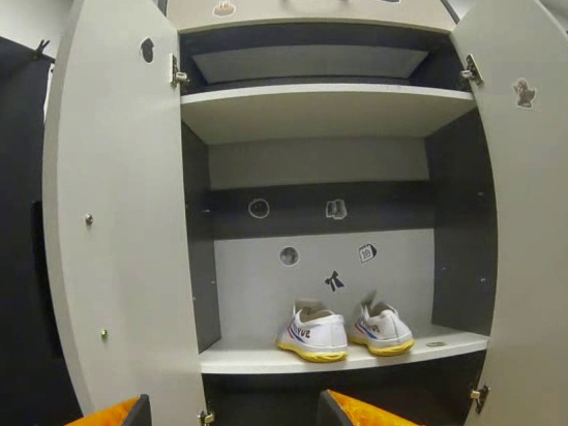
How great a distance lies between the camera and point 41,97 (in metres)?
0.825

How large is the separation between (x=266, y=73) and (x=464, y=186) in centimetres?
49.5

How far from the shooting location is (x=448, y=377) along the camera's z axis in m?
0.512

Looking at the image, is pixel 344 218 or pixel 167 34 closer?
pixel 167 34

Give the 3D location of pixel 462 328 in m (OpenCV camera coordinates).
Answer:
(0.342, 0.226, 0.517)

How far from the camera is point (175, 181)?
417 millimetres

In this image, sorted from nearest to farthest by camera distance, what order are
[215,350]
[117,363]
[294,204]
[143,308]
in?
[117,363]
[143,308]
[215,350]
[294,204]

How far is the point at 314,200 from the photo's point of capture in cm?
68.3

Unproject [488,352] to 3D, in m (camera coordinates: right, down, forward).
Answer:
(0.335, 0.230, 0.407)

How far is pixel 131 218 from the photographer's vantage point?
286 millimetres

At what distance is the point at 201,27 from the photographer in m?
0.465

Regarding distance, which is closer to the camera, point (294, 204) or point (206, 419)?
point (206, 419)

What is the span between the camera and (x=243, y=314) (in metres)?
0.652

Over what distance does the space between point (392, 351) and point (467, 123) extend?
0.438 m

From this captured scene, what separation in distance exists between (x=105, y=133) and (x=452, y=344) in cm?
55.8

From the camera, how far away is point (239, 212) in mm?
674

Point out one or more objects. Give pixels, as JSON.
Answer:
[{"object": "shoe cabinet", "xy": [322, 4]}]

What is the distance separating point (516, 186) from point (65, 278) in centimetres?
52.0
